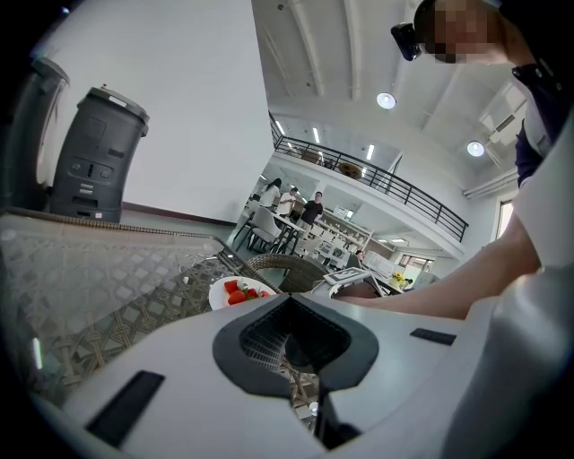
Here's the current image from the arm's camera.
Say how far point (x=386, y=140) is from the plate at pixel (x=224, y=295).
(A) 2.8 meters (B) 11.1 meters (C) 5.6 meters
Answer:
(C) 5.6 meters
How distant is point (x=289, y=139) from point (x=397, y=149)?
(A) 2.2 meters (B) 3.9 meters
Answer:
(B) 3.9 meters
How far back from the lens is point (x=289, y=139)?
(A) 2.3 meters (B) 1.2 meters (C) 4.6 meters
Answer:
(C) 4.6 meters
